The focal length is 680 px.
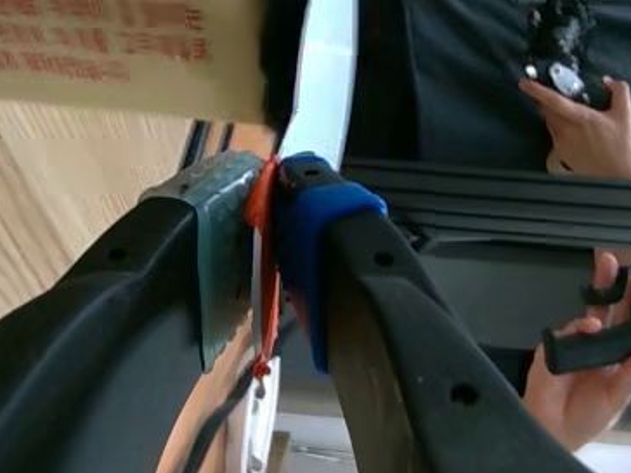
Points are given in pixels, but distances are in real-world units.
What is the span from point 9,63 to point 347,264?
0.128 meters

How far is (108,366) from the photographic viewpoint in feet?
0.255

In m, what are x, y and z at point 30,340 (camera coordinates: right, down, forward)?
(-0.029, 0.011, 0.072)

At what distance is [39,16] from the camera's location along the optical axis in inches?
6.15

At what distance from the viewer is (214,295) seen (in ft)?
0.361

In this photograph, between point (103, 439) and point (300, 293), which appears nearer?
point (103, 439)

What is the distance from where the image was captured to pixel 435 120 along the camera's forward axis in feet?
2.819

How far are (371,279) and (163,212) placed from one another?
34 mm

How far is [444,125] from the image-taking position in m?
0.859

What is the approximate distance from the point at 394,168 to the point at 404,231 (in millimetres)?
83

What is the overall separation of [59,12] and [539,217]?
2.392 feet

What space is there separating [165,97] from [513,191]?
0.683 meters

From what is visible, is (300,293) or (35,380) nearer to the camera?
(35,380)

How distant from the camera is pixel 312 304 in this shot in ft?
0.338

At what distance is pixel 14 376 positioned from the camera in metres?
0.067

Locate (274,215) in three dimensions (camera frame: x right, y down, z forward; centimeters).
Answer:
(-0.7, -0.4, 11.6)

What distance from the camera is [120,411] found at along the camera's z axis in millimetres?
81

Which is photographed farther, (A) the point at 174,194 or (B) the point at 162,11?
(B) the point at 162,11

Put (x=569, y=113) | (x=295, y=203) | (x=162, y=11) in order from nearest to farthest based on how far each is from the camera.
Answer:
(x=295, y=203)
(x=162, y=11)
(x=569, y=113)

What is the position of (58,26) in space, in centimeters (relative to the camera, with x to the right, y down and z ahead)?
(-6.1, -5.0, 15.8)

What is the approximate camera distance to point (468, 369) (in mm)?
69

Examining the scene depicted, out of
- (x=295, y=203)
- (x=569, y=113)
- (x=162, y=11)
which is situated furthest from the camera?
(x=569, y=113)

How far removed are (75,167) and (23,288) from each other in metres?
0.057
